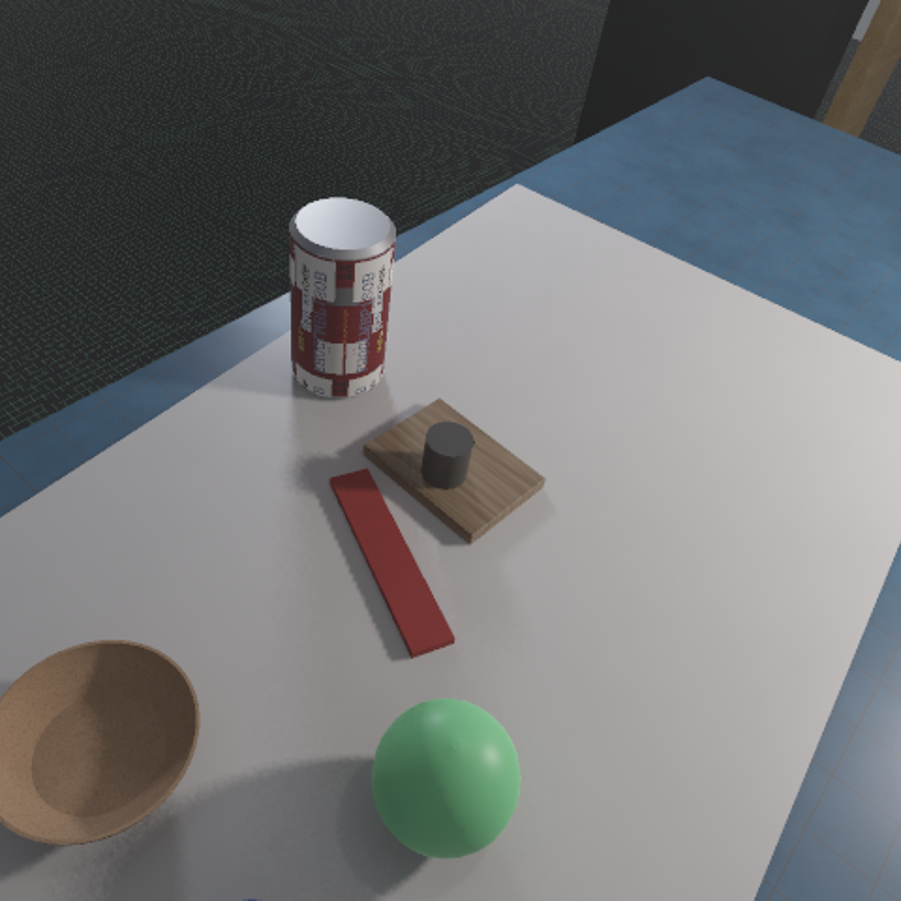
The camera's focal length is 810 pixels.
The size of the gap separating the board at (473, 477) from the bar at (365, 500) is 0.4in.
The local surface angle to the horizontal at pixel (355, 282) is 90 deg.
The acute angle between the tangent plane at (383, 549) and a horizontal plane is 0 deg.
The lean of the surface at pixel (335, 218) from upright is 90 deg.
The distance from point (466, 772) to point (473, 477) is 8.6in.
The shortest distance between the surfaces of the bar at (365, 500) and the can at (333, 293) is 2.7in.
